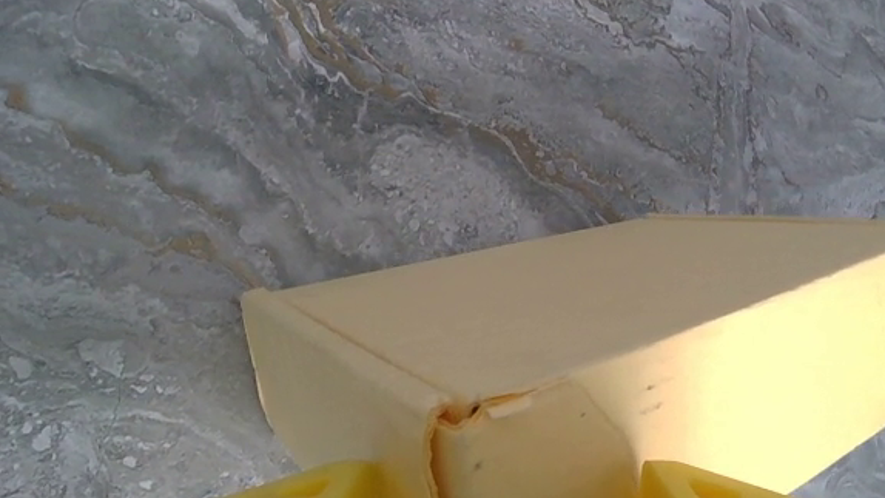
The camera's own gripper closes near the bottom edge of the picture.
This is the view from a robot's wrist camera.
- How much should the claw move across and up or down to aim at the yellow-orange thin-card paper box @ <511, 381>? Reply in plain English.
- To line the gripper up with the yellow-orange thin-card paper box @ <511, 381>, it should move 0.0 in to the right and 0.9 in up.
